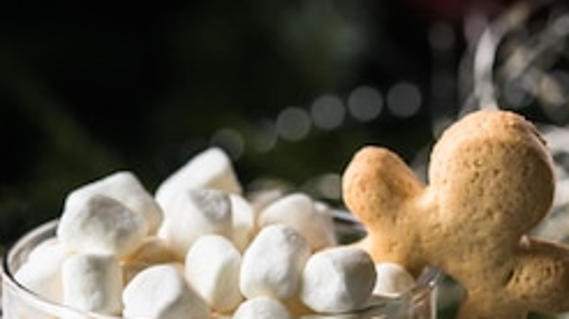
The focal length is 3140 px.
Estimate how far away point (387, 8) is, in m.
0.932
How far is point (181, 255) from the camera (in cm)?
61.0
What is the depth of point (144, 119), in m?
0.933
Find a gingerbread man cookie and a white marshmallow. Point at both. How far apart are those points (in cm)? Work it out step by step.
Gingerbread man cookie: at (475, 246), depth ≈ 60.5 cm
White marshmallow: at (123, 195), depth ≈ 61.4 cm
Offset across the image ≈ 6.9 cm
Depth offset = 61.4 - 60.5 = 0.9 cm
Total distance = √(offset across the image² + depth offset²) = √(6.9² + 0.9²) = 7.0 cm
